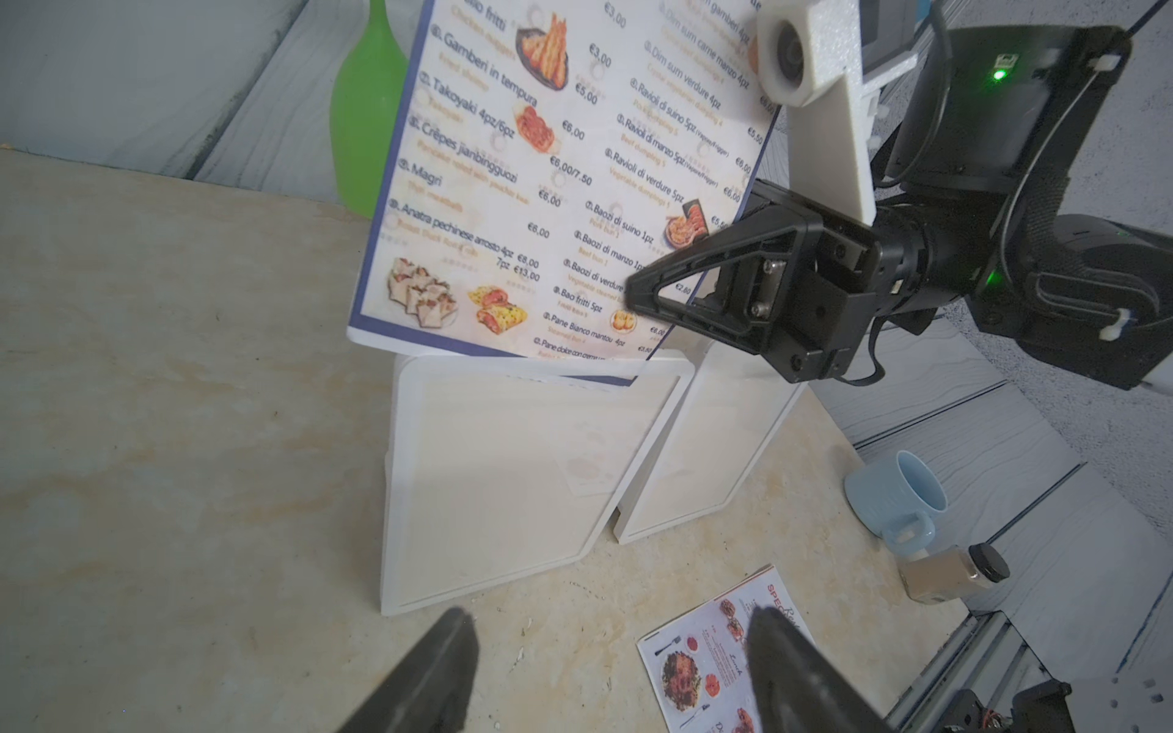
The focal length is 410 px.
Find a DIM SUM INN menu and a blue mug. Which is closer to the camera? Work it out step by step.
DIM SUM INN menu: pixel (588, 118), depth ≈ 15.0 cm
Blue mug: pixel (894, 490), depth ≈ 55.4 cm
Comparison: 15.0 < 55.4
Answer: DIM SUM INN menu
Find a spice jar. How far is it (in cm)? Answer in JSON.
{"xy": [950, 573], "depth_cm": 50.8}
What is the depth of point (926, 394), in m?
0.671
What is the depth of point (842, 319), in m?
0.176
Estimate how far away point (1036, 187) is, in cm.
19.0
